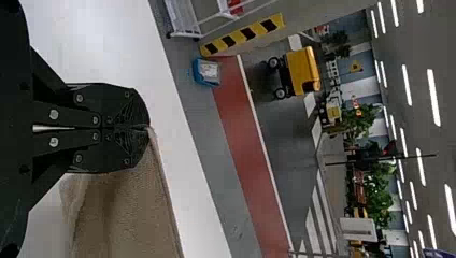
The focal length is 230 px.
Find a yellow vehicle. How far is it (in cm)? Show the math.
Location: (297, 67)
Edge pixels: (289, 53), (299, 95)
Span in the image = √((299 − 289)² + (95 − 53)²) = 43 px
Real span ≈ 70.4 cm
Distance = focal length × real span ÷ span in the image = 230 × 70.4 ÷ 43 = 376.6 cm
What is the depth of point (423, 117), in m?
5.989
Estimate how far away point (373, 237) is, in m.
6.209
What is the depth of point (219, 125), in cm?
229.3
